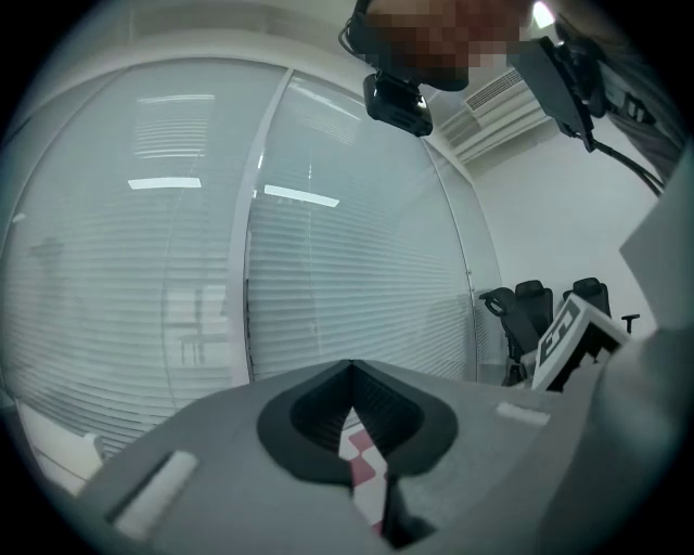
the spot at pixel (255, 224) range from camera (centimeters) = 33.4
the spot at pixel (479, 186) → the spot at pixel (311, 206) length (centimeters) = 231.5
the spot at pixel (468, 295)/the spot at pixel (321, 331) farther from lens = spot at pixel (468, 295)
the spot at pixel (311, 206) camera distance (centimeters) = 41.5
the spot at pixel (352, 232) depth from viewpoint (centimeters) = 46.6
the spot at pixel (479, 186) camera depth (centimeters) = 157.4
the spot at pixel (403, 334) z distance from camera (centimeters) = 49.4
